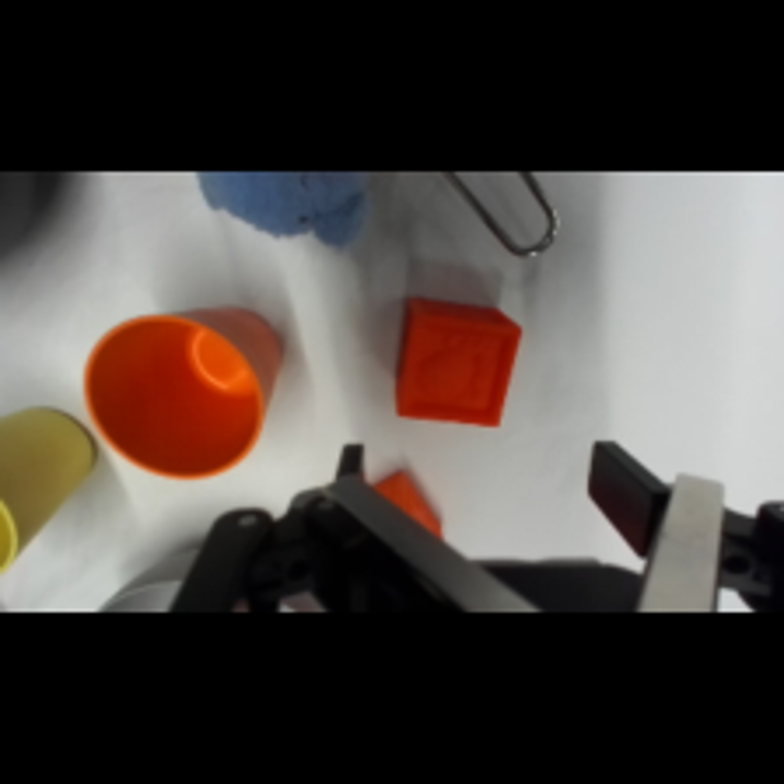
Operator: If something were placed exactly halfway between the orange cup @ <176, 393> and the red cube @ <460, 362>, would it appear to the right of the orange cup @ <176, 393>?
Robot: yes
Operator: To stop the yellow cup @ <36, 467> from being pushed sideways into the red cube @ <460, 362>, which side of the yellow cup @ <36, 467> should a stopper go on, left or right, as the camera sees it?
Robot: right
Operator: To push the yellow cup @ <36, 467> toward the orange cup @ <176, 393>, should I put my hand on the right or left side of the yellow cup @ <36, 467>, as seen from the camera?
Robot: left
